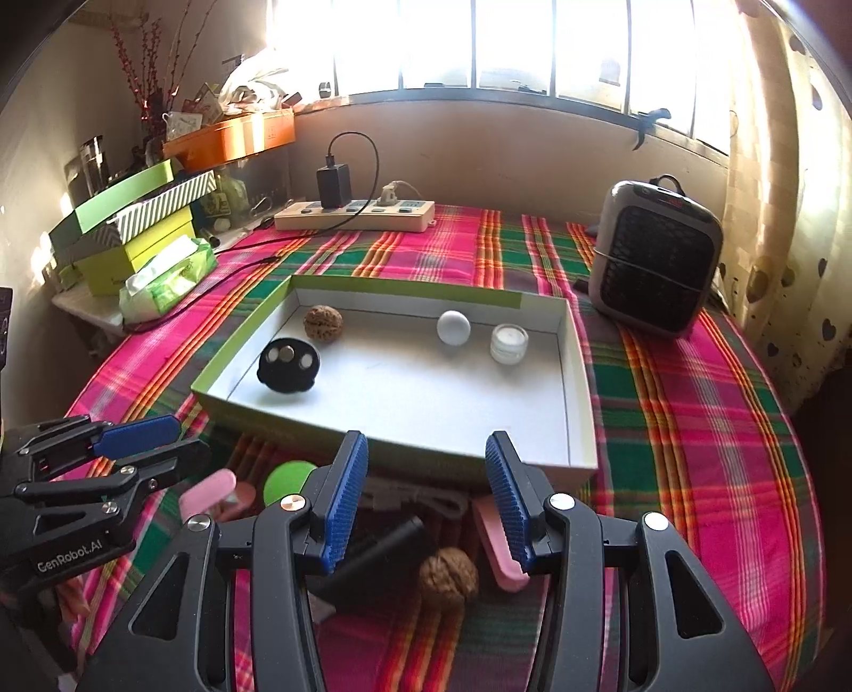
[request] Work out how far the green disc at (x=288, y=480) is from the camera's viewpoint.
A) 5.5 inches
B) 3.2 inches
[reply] A
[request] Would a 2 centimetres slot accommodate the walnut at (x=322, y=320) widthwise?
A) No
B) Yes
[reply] A
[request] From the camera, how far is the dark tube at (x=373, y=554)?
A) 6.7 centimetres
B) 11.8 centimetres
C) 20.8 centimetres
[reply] B
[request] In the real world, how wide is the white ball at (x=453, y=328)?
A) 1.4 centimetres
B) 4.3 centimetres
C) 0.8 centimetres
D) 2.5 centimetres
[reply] D
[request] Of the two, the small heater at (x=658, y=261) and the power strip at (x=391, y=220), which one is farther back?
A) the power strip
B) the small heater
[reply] A
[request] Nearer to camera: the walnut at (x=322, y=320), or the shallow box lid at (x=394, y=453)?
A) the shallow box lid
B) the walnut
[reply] A
